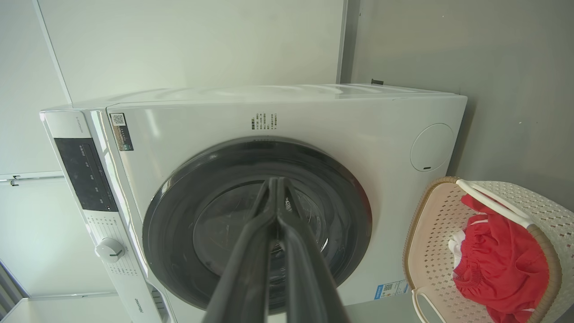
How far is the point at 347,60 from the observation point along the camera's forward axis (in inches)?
39.70

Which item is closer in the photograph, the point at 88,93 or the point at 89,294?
the point at 88,93

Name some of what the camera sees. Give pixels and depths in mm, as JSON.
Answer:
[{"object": "basket", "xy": [430, 233], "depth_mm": 483}, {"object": "washer door", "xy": [220, 229], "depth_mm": 506}, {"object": "red garment", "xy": [498, 264], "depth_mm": 369}]

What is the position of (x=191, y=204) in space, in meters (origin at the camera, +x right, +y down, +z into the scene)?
(-0.190, 0.049, 0.434)

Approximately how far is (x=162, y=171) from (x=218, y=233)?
0.182m

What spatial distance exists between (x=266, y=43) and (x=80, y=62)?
2.490ft

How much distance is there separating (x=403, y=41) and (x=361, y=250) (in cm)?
63.8

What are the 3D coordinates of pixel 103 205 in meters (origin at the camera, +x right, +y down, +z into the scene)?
(-0.392, 0.054, 0.464)

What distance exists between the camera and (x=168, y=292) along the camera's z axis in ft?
1.814

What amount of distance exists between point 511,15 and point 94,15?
126.8cm

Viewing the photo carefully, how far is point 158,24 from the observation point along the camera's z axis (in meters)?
0.849

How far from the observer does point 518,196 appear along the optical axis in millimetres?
312

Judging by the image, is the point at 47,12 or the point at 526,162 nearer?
the point at 526,162

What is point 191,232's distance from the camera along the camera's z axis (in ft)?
1.541

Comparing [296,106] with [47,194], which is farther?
[47,194]

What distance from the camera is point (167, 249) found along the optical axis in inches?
17.95

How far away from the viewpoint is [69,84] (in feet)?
2.914

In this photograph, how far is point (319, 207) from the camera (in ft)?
1.626
